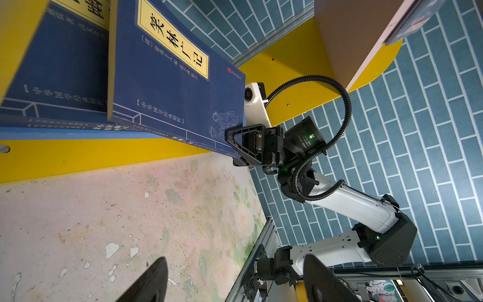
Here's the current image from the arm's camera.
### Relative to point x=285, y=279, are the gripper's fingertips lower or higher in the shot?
higher

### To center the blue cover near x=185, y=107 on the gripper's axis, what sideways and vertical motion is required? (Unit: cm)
5.1 to the left, 5.8 up

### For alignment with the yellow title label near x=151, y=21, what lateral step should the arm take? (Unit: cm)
7.3 to the left

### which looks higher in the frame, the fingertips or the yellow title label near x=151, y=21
the yellow title label near x=151, y=21

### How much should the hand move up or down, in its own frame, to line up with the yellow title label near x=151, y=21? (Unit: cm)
12.7 up

